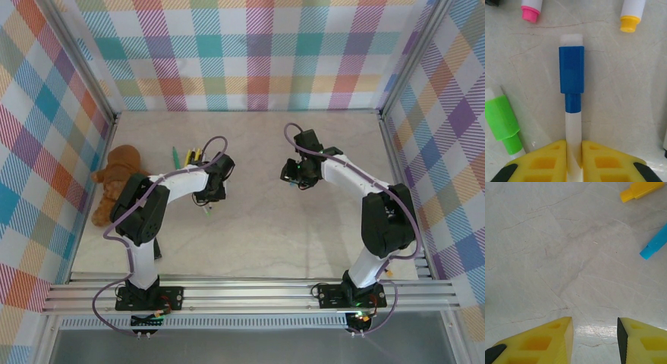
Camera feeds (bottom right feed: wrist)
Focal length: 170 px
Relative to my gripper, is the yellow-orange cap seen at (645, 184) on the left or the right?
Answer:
In the photo, the yellow-orange cap seen at (645, 184) is found to the right of the gripper.
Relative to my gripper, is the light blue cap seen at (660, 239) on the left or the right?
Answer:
In the photo, the light blue cap seen at (660, 239) is found to the right of the gripper.
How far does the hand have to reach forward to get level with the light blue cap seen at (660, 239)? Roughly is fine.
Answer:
The light blue cap seen at (660, 239) lies ahead of the gripper tips, along the gripper axis, by 6 cm.
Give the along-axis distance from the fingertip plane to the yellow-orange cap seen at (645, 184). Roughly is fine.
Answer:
The fingertips would draw even with the yellow-orange cap seen at (645, 184) after a forward move of 8 cm.
